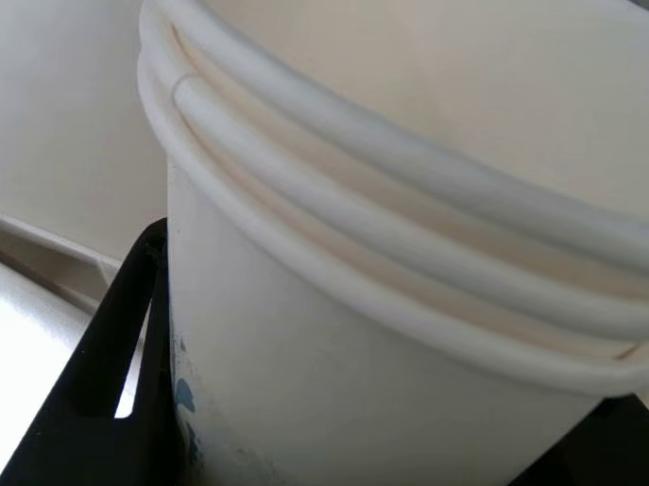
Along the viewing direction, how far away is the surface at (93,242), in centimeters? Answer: 42.2
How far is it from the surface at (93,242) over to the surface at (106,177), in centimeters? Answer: 5.4
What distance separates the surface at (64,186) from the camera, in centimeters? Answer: 45.5
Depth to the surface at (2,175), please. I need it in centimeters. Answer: 48.0
